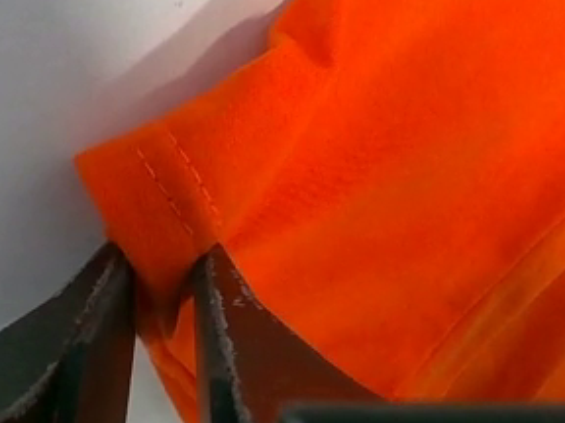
1. Please determine whether the spot at (116, 267) is closer to the camera than the spot at (528, 6).
Options: Yes | No
Yes
2. Next: depth of the cloth at (489, 81) minus depth of the spot at (38, 118).
Options: 42 mm | 63 mm | 28 mm
42 mm
3. am i right that the spot at (326, 140) is further from camera than the spot at (12, 175)
Options: No | Yes
Yes
4. Camera distance of the spot at (165, 6)?
Options: 61 mm | 13 mm | 132 mm | 28 mm
132 mm
5. Tell me how far into the scene the spot at (348, 255) sits, measured from the camera.
Options: 78 mm | 169 mm
169 mm
